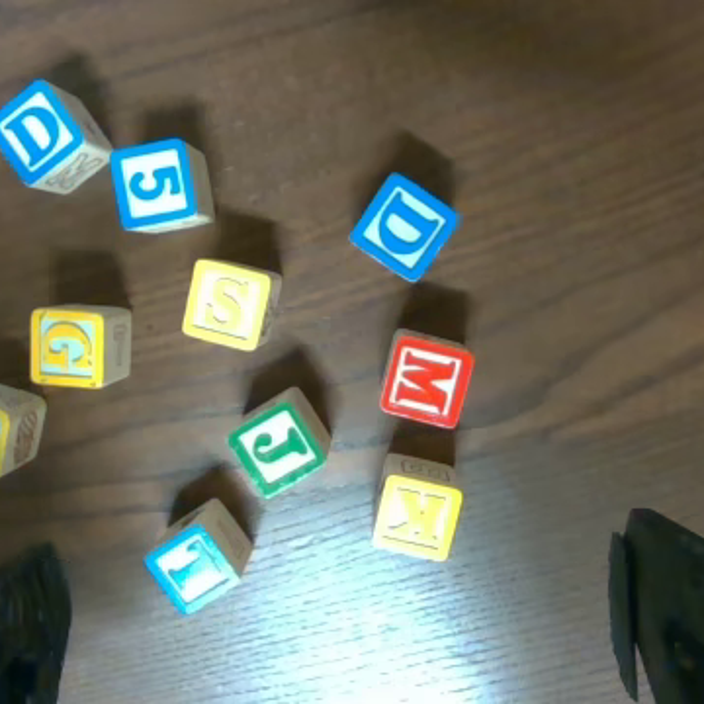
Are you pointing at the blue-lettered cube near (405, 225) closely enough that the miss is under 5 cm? Yes
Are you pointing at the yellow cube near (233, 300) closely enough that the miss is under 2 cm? No
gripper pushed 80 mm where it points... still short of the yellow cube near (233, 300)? Yes
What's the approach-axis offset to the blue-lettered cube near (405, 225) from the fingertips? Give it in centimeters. About 16.1 cm
